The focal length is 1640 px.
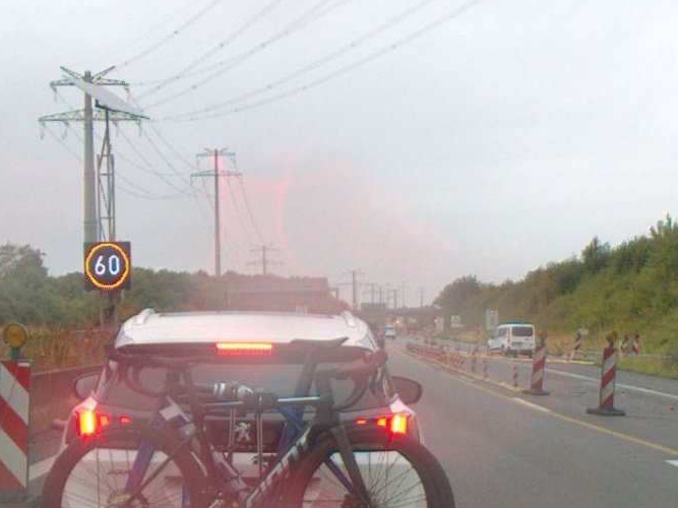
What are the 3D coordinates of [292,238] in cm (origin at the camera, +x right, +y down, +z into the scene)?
(-19, -6, 654)

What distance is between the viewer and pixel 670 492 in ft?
51.3

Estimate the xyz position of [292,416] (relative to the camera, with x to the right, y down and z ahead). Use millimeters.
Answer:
(-188, 622, 6589)

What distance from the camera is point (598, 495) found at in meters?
15.0

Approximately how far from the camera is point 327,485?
7.08 m

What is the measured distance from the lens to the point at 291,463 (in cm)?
641

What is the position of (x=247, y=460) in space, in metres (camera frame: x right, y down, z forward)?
(-0.40, 0.85, 7.02)

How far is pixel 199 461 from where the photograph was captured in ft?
23.0

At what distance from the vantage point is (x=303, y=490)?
6.51 metres

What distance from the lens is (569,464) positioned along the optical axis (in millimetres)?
18704

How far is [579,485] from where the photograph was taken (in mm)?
16198

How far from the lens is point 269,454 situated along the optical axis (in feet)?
23.1
